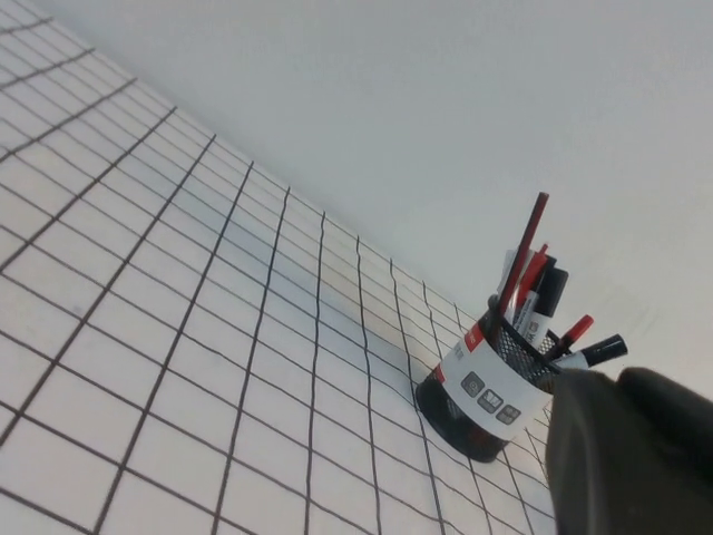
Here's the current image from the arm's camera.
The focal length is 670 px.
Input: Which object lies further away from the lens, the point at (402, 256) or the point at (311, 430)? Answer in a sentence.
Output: Looking at the point at (402, 256) and the point at (311, 430), the one further back is the point at (402, 256).
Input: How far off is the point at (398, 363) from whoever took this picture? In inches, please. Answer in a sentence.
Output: The distance from the camera to the point at (398, 363) comes out to 23 inches.
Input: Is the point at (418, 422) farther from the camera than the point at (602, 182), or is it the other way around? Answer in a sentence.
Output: As for the point at (418, 422) and the point at (602, 182), the farther away is the point at (602, 182).
